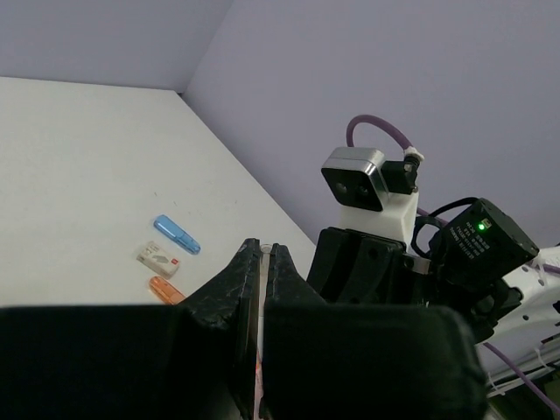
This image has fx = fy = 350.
Question: Find the depth of the spot at column 250, row 66. I need it in millimetres.
Answer: Its depth is about 814 mm.

Question: Looking at this photo, what's the depth of the spot at column 131, row 239? I need it in millimetres.
Answer: It's roughly 502 mm from the lens.

Question: Is the distance from the camera to the spot at column 255, row 78 greater than the distance to the spot at column 93, row 94? Return a boolean.
Answer: True

Question: Give me the depth of the spot at column 113, row 186. I need it in millimetres.
Answer: The spot at column 113, row 186 sits about 549 mm away.

Question: what depth is the spot at column 399, row 109 at
I need it in millimetres.
Answer: It's roughly 682 mm from the lens.

Question: I'd like the distance from the camera to the spot at column 349, row 35. I need it in millimetres.
Answer: Around 692 mm.

